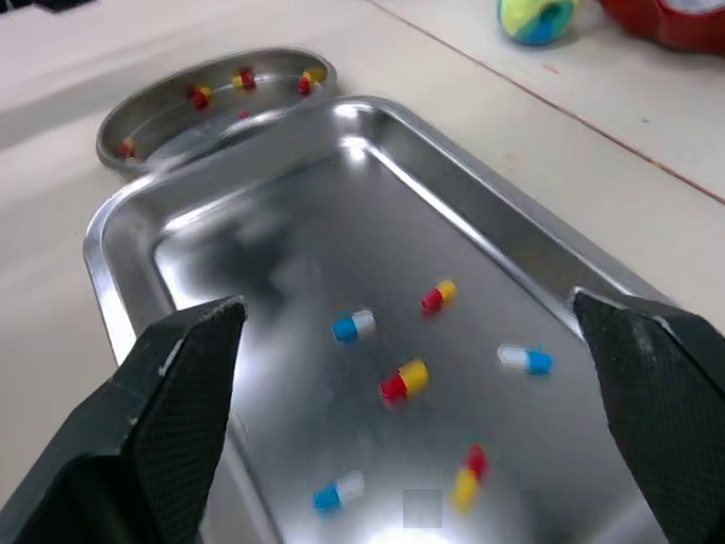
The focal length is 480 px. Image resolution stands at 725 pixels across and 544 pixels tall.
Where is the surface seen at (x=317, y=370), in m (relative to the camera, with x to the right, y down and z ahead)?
(-0.020, 0.045, 0.215)

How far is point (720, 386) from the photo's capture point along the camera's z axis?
0.060 metres

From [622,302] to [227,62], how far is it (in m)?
0.380

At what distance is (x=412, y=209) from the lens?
0.908 feet

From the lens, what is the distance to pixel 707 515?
63 millimetres

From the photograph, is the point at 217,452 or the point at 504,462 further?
the point at 504,462

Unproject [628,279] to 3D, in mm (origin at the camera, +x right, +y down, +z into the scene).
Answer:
(115, 3, 203)

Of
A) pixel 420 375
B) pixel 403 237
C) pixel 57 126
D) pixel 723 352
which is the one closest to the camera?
pixel 723 352

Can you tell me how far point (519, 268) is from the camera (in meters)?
0.238

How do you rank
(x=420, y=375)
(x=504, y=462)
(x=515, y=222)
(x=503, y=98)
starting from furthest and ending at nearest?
(x=503, y=98)
(x=515, y=222)
(x=420, y=375)
(x=504, y=462)

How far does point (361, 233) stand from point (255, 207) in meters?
0.072

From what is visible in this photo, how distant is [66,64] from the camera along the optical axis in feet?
1.502

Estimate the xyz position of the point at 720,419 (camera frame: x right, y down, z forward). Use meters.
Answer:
(0.046, 0.019, 0.060)

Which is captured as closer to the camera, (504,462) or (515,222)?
(504,462)

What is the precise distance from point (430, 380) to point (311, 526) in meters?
0.075

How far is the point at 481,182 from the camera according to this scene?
10.10 inches

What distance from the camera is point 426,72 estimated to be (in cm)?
36.8

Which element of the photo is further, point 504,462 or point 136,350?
point 504,462

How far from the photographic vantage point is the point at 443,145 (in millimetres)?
280

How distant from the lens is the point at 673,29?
0.323 meters

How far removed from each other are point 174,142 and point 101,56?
198 millimetres

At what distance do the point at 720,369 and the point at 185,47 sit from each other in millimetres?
495

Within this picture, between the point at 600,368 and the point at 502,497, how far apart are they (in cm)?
10.6
